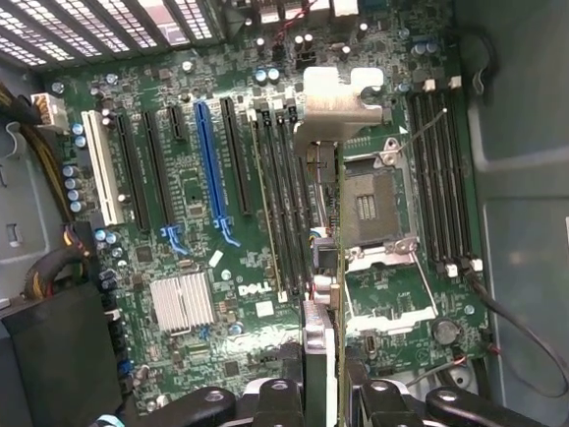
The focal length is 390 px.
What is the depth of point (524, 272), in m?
0.27
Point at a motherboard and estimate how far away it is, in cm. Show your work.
Pixel: (199, 201)
Edge pixels: (94, 235), (471, 170)
Apparent size = sqrt((471 - 94)^2 + (235 - 170)^2) = 383 px
True size: about 30.5 cm
Depth = focal length * true size / apparent size = 390 * 30.5 / 383 = 31.1 cm
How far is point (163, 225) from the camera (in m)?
0.31
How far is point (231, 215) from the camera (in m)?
0.31
